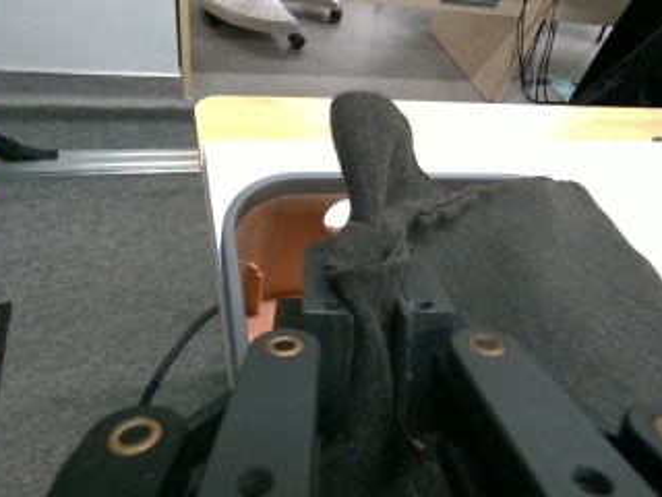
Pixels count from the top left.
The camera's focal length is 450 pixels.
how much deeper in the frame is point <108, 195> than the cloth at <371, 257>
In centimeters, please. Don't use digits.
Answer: one hundred centimetres
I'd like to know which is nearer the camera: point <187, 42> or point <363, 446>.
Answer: point <363, 446>
